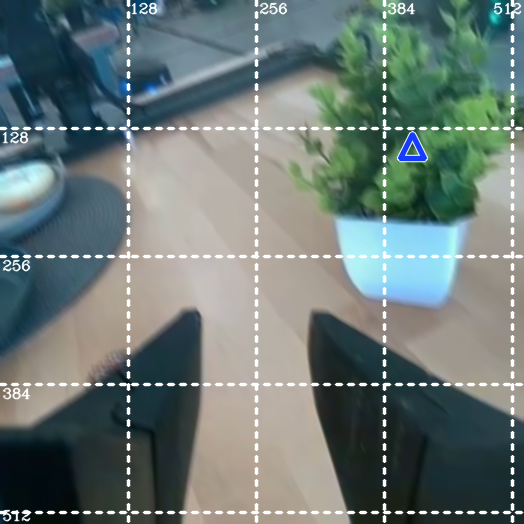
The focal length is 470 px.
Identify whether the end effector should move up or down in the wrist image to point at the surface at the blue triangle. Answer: up
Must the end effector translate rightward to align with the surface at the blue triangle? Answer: yes
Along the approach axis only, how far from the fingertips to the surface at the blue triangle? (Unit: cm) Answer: 13.6
